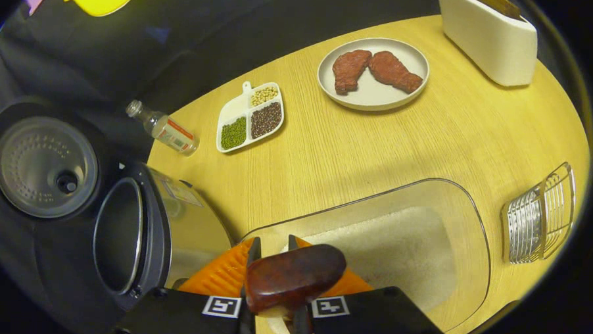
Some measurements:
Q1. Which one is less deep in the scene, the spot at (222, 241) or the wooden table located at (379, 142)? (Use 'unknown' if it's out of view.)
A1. Going with the spot at (222, 241).

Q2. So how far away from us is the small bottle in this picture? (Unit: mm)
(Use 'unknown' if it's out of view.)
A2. I'd say 385mm.

